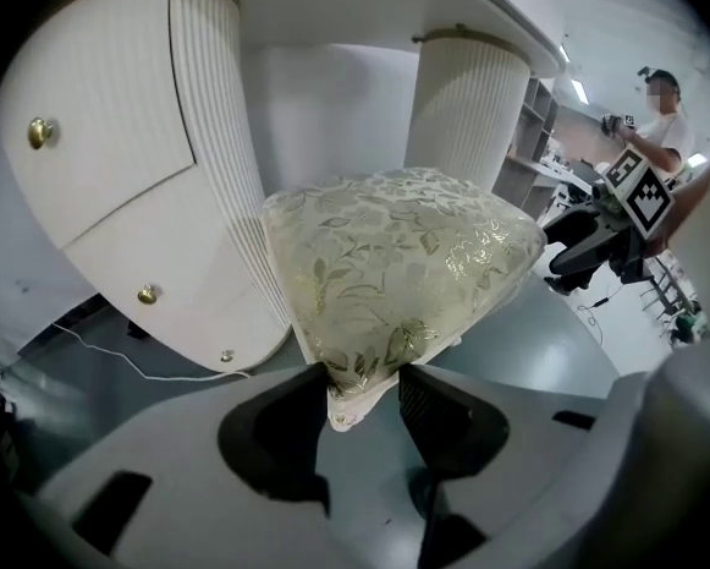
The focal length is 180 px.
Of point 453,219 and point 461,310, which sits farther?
point 453,219

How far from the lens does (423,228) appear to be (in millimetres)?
129

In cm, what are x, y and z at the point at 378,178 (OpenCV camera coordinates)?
(2.4, -11.3, 17.7)

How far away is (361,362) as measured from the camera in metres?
0.09

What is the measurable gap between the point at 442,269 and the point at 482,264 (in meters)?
0.04

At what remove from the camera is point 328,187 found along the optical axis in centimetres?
16.5

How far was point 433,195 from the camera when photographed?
156mm

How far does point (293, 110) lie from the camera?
1.008ft

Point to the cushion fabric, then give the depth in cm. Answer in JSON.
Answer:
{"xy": [396, 269], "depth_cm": 11.3}

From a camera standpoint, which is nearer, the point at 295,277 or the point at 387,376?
the point at 387,376

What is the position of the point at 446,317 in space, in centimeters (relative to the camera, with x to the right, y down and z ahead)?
(5.4, 2.0, 10.1)

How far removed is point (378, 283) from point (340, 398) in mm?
68

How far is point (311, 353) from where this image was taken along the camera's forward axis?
0.327ft

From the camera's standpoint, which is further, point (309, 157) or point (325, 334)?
point (309, 157)

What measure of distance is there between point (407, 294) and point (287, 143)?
0.47 m

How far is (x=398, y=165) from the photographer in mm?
540

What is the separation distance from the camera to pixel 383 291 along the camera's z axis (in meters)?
0.11

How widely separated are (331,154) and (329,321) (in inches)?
19.50
